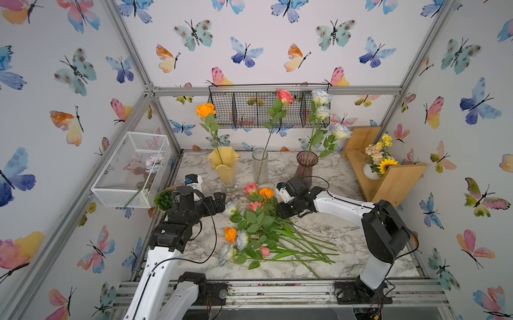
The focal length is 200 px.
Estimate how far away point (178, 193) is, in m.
0.534
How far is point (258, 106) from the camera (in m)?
0.996
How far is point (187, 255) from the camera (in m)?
0.849
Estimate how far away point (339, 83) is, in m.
0.960
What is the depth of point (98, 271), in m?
0.678
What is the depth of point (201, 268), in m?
0.816
